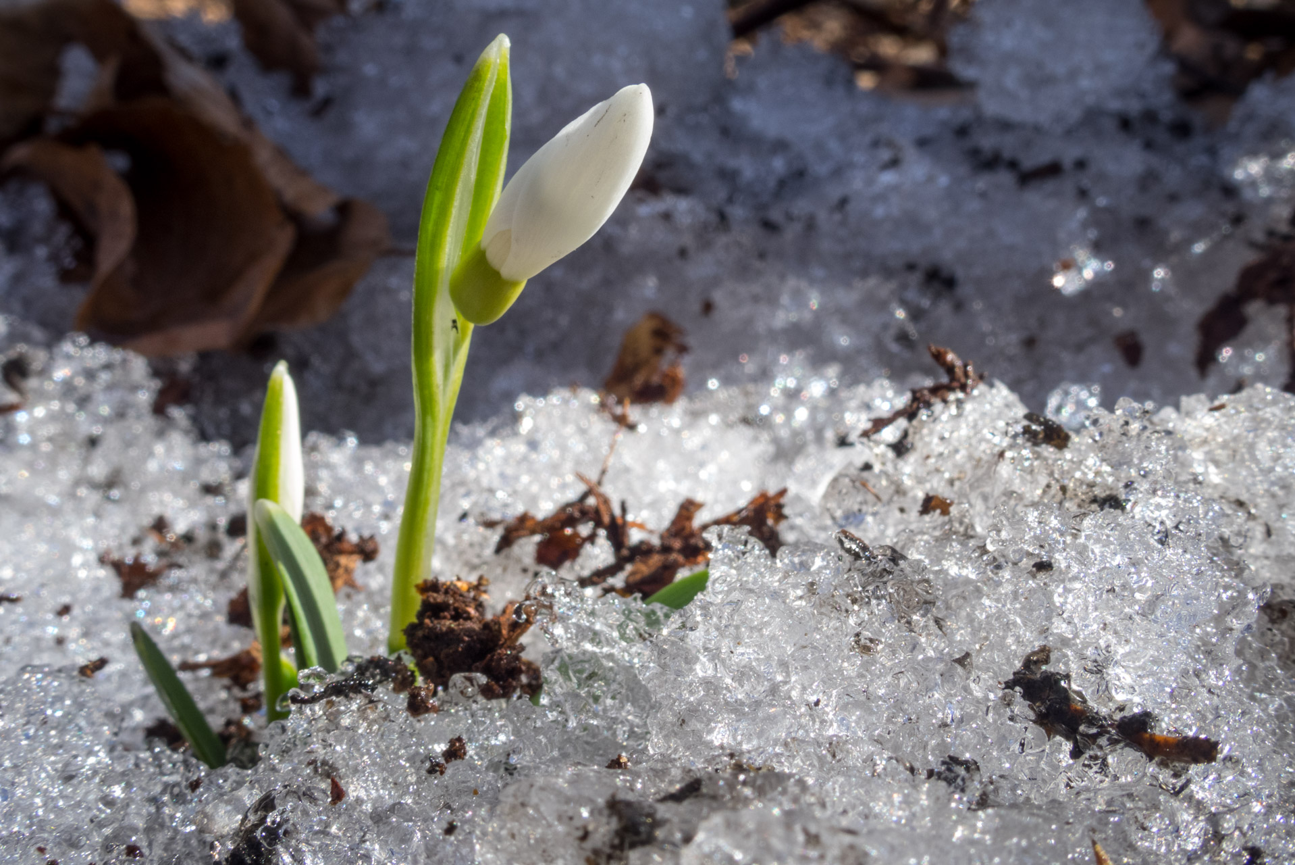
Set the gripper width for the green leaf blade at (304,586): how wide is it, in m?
0.004 meters
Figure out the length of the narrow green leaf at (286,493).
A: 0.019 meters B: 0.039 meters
B
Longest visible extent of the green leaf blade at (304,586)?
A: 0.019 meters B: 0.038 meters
A
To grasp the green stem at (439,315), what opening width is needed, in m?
0.006 meters
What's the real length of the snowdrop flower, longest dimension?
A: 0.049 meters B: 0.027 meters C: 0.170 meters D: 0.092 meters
B
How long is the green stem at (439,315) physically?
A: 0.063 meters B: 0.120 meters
A
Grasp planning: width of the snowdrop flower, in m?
0.009 meters
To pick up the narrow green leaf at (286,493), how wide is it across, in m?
0.006 meters
